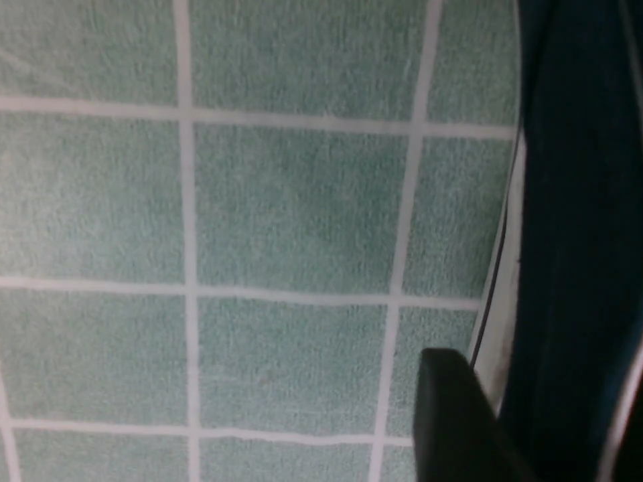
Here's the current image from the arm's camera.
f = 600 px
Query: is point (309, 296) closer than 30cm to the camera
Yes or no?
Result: Yes
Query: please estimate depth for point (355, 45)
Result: Looks like 11.8cm.
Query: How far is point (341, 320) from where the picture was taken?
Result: It's 14.0cm away.
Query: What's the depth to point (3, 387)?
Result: Around 14.4cm.
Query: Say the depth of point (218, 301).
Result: I'd say 13.7cm.
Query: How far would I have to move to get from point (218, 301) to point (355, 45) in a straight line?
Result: Estimated: 6.3cm.
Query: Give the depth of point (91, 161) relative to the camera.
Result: Depth: 12.4cm.
